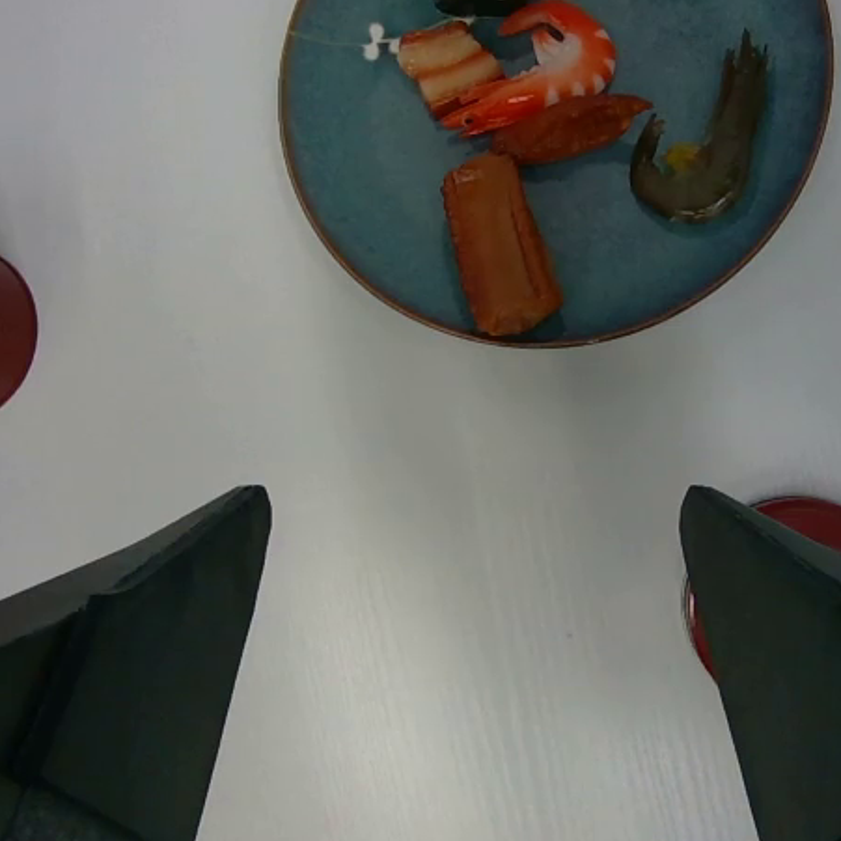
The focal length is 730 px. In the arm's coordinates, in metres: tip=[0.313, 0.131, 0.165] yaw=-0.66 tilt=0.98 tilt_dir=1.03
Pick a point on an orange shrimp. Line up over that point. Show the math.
Orange shrimp: at (575, 56)
Spot straight below the gripper: (543, 494)
Gap right in the picture ≈ 0.018 m
Gap up in the picture ≈ 0.175 m
Picture right, in the arm's axes = (cos(yaw), sin(yaw)) = (cos(-0.66), sin(-0.66)) = (0.790, -0.613)
Picture up, in the arm's axes = (-sin(yaw), cos(yaw)) = (0.613, 0.790)
Move = gap right × picture right + gap up × picture up = 0.018 × (0.790, -0.613) + 0.175 × (0.613, 0.790) = (0.121, 0.127) m
New position = tip + move = (0.313, 0.131) + (0.121, 0.127) = (0.434, 0.258) m
Distance to move = √(0.121² + 0.127²) = 0.175 m
Lined up before the move (within 0.02 m)? 0.175 ≥ 0.02, so no
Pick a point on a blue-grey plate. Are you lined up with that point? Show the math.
Blue-grey plate: at (372, 159)
Spot straight below the gripper: (543, 494)
Gap right in the picture ≈ -0.067 m
Gap up in the picture ≈ 0.139 m
Picture right, in the arm's axes = (cos(yaw), sin(yaw)) = (cos(-0.66), sin(-0.66)) = (0.790, -0.613)
Picture up, in the arm's axes = (-sin(yaw), cos(yaw)) = (0.613, 0.790)
Move = gap right × picture right + gap up × picture up = -0.067 × (0.790, -0.613) + 0.139 × (0.613, 0.790) = (0.032, 0.151) m
New position = tip + move = (0.313, 0.131) + (0.032, 0.151) = (0.345, 0.282) m
Distance to move = √(0.032² + 0.151²) = 0.154 m
Lined up (within 0.02 m)? 0.154 ≥ 0.02, so no
